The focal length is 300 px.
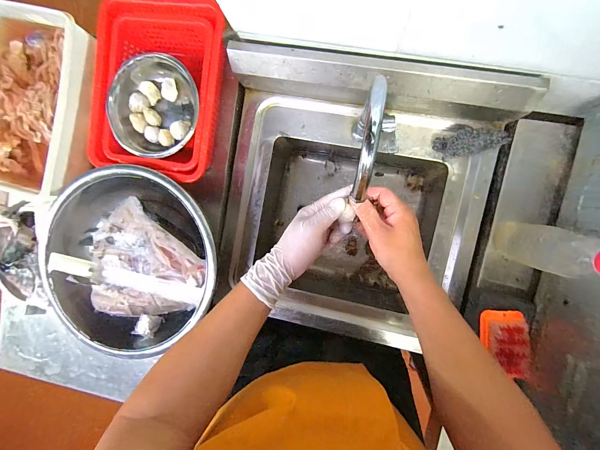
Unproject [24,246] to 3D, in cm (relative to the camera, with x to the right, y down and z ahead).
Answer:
(-56.1, 4.4, 60.7)

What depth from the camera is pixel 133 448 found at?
0.979 ft

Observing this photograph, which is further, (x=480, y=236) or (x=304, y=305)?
(x=304, y=305)

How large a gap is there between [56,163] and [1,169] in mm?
173

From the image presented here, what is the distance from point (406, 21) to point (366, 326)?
53.3cm

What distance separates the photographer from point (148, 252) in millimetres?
586

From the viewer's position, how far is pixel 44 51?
588 millimetres

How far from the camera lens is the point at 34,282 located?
60.7 centimetres

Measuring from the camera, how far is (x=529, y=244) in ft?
1.501

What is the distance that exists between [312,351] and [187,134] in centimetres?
48.4

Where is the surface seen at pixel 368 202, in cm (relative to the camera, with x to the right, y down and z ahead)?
(9.5, -3.1, 41.2)

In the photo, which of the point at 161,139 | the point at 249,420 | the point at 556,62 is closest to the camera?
the point at 249,420

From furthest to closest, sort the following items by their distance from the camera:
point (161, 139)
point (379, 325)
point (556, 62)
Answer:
point (379, 325) → point (161, 139) → point (556, 62)

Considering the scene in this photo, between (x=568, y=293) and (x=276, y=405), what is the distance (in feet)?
1.528

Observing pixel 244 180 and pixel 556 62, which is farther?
pixel 244 180

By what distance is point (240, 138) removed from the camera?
2.059 feet

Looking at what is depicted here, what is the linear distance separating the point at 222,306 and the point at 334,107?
43.7cm

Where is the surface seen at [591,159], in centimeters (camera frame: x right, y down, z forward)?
(45.1, -10.2, 46.1)

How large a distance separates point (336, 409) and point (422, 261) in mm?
206

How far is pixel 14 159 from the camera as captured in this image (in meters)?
0.615

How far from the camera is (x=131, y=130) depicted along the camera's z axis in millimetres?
577

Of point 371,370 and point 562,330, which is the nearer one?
point 562,330

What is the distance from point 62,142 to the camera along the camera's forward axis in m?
0.558
